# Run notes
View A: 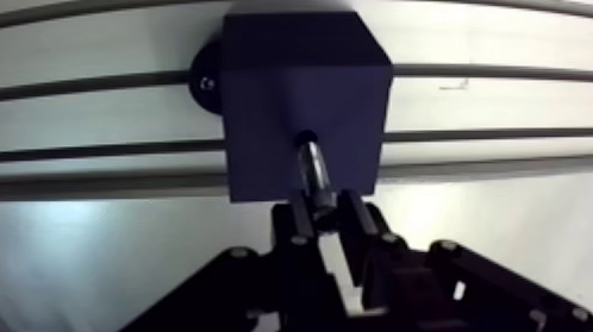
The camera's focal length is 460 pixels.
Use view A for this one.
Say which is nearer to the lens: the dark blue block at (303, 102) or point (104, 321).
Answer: dark blue block at (303, 102)
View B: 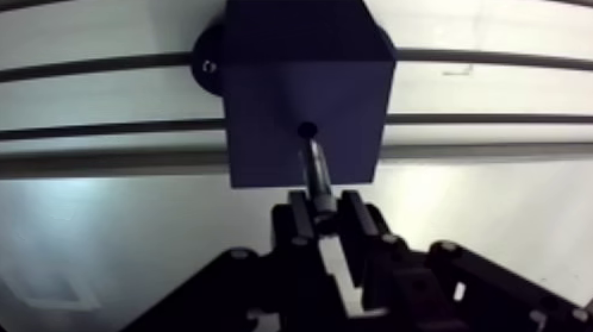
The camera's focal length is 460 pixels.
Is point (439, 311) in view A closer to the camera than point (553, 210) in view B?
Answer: Yes
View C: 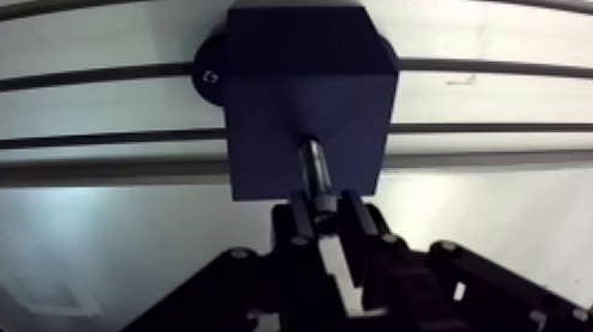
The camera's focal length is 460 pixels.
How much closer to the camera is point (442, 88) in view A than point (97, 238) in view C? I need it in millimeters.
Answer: 56
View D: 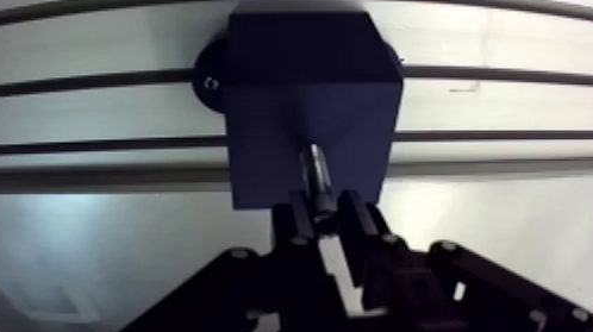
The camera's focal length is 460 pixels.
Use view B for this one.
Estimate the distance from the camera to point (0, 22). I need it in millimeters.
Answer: 219
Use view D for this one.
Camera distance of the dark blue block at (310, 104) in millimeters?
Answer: 187
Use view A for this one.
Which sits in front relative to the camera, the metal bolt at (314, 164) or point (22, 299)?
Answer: metal bolt at (314, 164)
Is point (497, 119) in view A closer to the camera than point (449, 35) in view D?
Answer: No
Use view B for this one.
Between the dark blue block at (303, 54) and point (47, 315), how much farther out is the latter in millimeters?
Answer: 248
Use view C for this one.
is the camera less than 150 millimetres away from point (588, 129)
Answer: No
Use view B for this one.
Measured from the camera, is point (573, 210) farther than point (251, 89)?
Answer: Yes
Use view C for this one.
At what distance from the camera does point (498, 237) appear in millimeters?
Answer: 384
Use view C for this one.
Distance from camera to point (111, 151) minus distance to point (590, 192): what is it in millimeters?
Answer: -61
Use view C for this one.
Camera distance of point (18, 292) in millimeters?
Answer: 394
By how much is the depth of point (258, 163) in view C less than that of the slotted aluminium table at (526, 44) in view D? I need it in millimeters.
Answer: 39
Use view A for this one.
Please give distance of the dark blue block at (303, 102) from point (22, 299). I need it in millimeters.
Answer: 339
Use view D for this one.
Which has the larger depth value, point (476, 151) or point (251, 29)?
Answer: point (476, 151)
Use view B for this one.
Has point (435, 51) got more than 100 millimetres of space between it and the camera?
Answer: Yes
